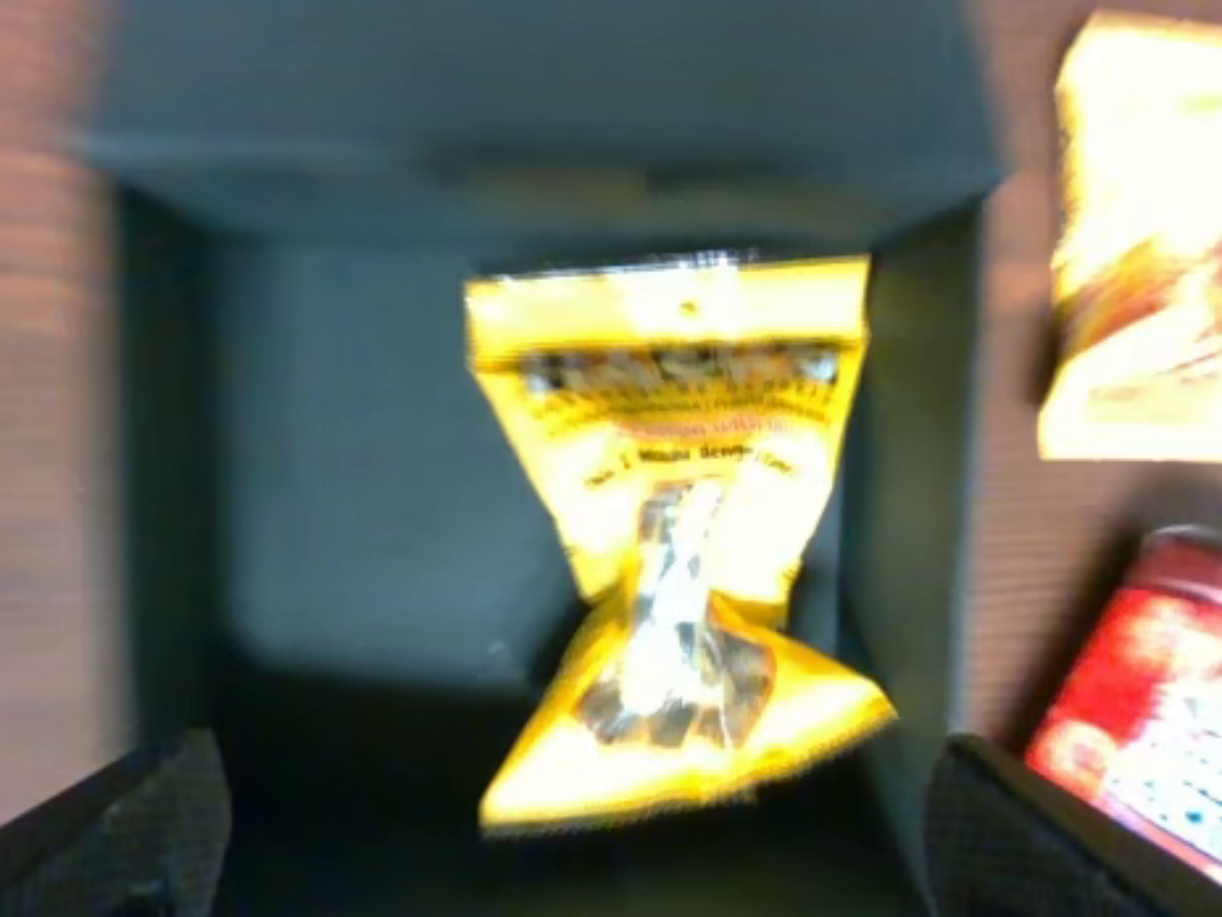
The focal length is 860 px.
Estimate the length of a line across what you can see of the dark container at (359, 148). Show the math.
Actual size ≈ 19.9 cm
Edge pixels: (119, 472), (967, 472)
Apparent size = 967 − 119 = 848 px
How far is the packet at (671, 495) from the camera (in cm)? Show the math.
Actual size ≈ 14.9 cm
Edge pixels: (659, 262), (688, 804)
Apparent size = √((688 − 659)² + (804 − 262)²) = 543 px
Depth = focal length × actual size ÷ apparent size = 860 × 14.9 ÷ 543 = 23.6 cm
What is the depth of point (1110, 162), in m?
0.258
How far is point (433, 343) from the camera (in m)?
0.257
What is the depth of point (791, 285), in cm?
24.4
